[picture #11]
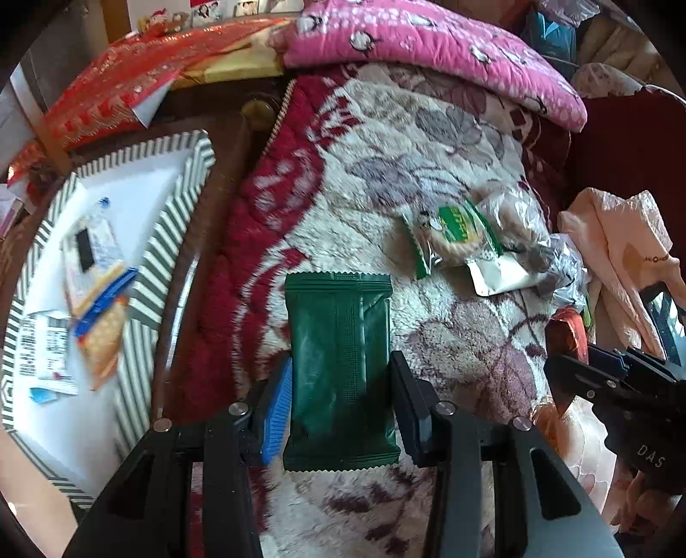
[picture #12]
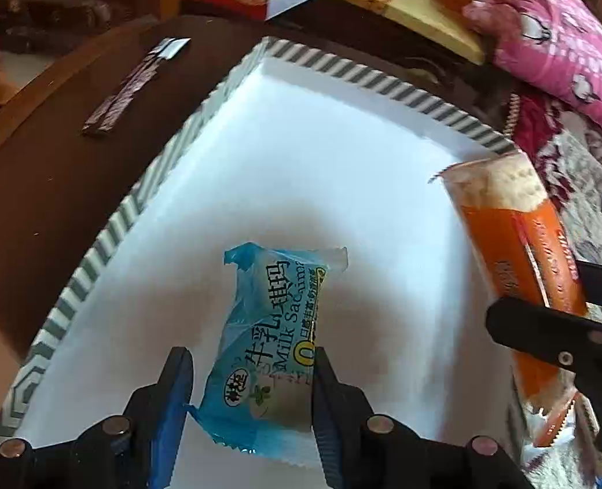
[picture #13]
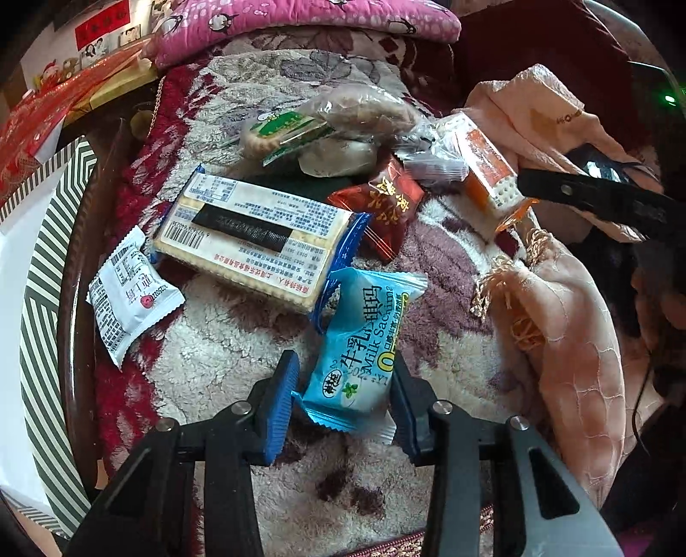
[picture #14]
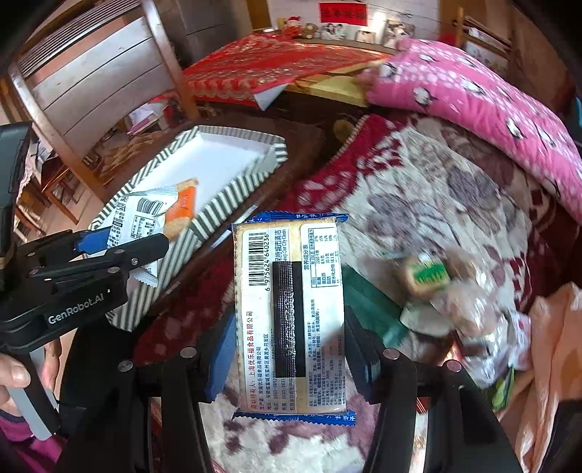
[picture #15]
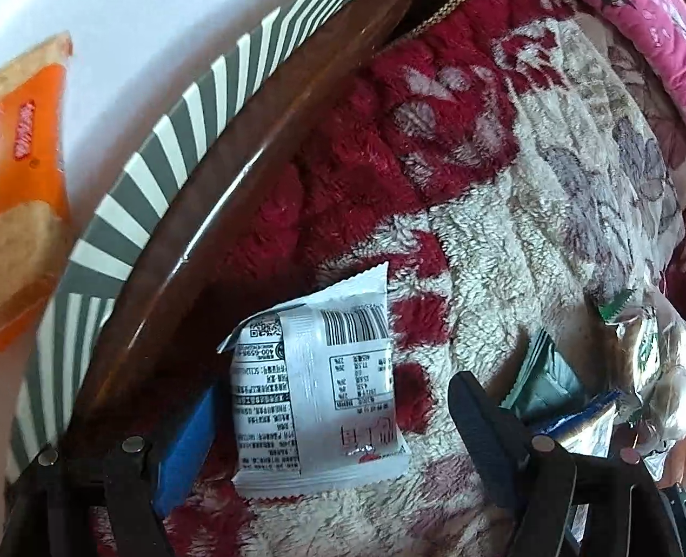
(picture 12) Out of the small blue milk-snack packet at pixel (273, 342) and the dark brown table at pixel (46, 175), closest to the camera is the small blue milk-snack packet.
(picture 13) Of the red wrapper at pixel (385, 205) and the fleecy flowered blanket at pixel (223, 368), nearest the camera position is the fleecy flowered blanket.
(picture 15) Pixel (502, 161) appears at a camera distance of 14 cm.
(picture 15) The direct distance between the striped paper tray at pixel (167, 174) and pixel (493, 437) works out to 11 cm.
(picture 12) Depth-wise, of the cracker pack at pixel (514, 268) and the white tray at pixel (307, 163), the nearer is the cracker pack.
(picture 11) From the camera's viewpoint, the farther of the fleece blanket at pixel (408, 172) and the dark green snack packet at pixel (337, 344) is the fleece blanket.
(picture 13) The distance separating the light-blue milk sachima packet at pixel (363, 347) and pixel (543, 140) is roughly 32 cm.
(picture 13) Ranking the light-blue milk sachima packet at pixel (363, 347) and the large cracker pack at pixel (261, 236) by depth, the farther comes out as the large cracker pack.
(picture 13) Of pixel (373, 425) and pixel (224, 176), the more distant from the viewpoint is pixel (224, 176).
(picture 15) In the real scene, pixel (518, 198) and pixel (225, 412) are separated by 16 cm, point to point.
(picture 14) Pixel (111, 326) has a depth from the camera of 23 cm.
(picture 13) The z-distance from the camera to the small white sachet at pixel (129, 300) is 11 cm.
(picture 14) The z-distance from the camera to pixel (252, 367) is 10 cm.
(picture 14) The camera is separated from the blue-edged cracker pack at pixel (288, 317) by 11 cm.
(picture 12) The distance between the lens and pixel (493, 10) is 41 cm.
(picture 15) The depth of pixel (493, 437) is 8 cm.
